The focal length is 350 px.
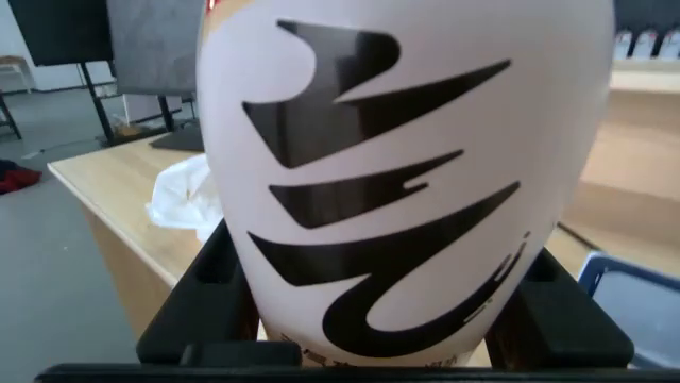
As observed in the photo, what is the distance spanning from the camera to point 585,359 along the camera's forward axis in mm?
64

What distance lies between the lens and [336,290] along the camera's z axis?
63 millimetres

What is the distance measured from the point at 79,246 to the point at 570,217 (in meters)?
2.55

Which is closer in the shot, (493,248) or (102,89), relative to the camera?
(493,248)

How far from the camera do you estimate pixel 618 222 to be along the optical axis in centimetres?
43.6

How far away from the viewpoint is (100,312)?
162.0 cm

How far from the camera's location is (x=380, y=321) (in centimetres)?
6.6

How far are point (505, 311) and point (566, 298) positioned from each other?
0.01 metres

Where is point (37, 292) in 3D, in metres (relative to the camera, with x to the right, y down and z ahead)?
(-1.554, 0.515, 1.798)

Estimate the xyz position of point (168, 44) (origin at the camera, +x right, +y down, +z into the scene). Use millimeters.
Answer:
(-370, -324, 757)

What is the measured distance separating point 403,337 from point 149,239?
465 mm

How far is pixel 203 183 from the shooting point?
1.554ft

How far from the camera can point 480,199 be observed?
0.179 ft

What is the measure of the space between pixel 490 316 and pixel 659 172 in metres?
0.55

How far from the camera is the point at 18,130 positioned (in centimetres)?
425.6

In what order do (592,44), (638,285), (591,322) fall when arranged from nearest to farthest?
(592,44) < (591,322) < (638,285)

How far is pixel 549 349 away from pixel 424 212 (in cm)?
3.8

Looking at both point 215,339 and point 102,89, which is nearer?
point 215,339

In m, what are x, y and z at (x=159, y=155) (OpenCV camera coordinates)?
(-0.377, -0.077, 0.737)

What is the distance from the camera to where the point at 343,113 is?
4.8 cm

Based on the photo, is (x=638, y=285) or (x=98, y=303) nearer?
(x=638, y=285)

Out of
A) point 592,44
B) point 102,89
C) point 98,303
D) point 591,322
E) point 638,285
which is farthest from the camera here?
point 102,89

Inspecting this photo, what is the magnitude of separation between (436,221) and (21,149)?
16.509 feet
